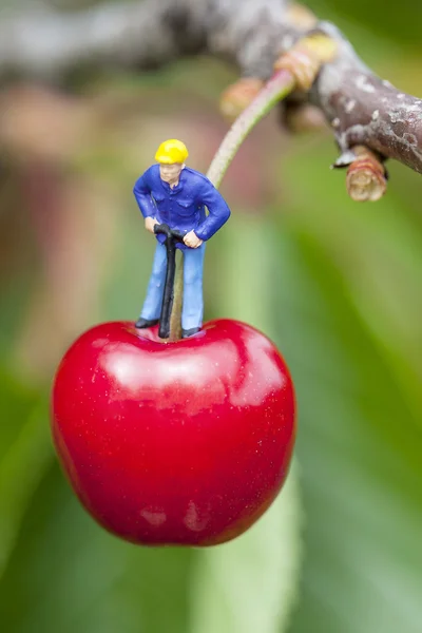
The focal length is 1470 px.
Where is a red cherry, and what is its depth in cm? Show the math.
Position in the image: (174, 429)
Edge pixels: (52, 417), (292, 444)
Size in the image = √((292 - 52)² + (444 - 417)²) = 242 px
Physical size ≈ 2.4 cm
Depth = focal length × physical size / size in the image = 1470 × 2.4 / 242 = 14.6 cm
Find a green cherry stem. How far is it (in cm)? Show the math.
Position in the image: (229, 153)
Edge pixels: (170, 339), (277, 71)
Size in the image = √((277 - 170)² + (339 - 71)²) = 289 px
Physical size ≈ 2.9 cm
Depth = focal length × physical size / size in the image = 1470 × 2.9 / 289 = 14.8 cm
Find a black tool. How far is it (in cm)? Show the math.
Position in the image: (169, 275)
Edge pixels: (165, 338), (168, 225)
Size in the image = √((168 - 165)² + (338 - 225)²) = 113 px
Physical size ≈ 1.1 cm
Depth = focal length × physical size / size in the image = 1470 × 1.1 / 113 = 14.3 cm
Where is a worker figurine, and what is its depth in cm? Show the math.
Position in the image: (185, 216)
Edge pixels: (178, 140), (183, 337)
Size in the image = √((183 - 178)² + (337 - 140)²) = 197 px
Physical size ≈ 1.9 cm
Depth = focal length × physical size / size in the image = 1470 × 1.9 / 197 = 14.2 cm
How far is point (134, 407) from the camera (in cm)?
14.2
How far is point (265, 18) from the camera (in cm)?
17.5
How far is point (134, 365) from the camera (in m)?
0.14
